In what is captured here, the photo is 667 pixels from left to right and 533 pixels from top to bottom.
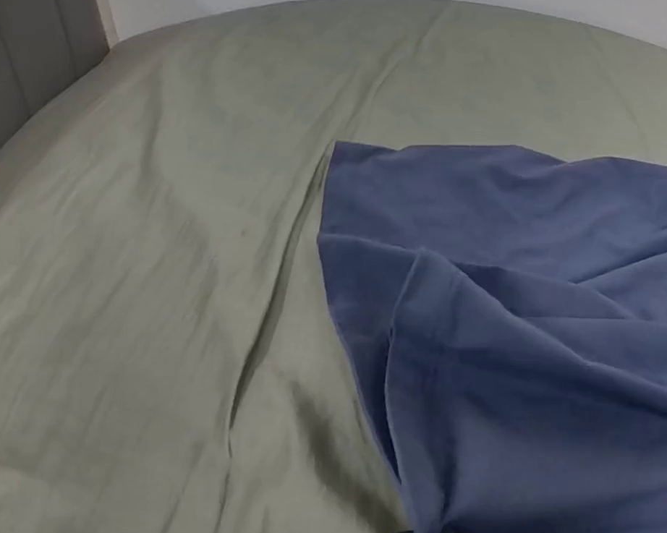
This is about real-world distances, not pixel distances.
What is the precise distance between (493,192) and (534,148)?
0.293 feet

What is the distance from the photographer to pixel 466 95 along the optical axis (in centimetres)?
38.0

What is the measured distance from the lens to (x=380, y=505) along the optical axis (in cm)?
14.6

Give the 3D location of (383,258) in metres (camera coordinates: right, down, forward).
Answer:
(0.026, -0.004, 0.214)

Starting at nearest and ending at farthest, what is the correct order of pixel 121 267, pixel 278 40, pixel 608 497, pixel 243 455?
1. pixel 608 497
2. pixel 243 455
3. pixel 121 267
4. pixel 278 40

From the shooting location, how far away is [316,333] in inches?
8.14

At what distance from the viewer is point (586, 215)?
0.236 m

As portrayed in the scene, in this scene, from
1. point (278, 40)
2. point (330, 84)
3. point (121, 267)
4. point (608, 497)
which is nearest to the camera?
point (608, 497)

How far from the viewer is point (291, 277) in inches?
9.20

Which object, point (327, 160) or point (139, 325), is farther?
point (327, 160)

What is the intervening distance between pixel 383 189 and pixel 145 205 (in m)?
0.180

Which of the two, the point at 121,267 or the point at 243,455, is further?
the point at 121,267

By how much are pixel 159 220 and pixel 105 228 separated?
0.164 feet

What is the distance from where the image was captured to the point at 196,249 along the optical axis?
0.854ft

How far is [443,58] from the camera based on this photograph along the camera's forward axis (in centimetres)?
45.9

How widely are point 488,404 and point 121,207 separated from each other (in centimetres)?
30.0

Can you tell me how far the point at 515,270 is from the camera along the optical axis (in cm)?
20.2

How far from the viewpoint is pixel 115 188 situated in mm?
333

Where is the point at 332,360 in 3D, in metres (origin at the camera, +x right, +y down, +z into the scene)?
(-0.001, 0.045, 0.195)

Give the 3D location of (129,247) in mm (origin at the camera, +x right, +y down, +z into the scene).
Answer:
(-143, -19, 274)

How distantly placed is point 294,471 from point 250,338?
0.074m

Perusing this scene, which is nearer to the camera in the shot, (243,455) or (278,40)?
(243,455)

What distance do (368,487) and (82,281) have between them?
0.767ft
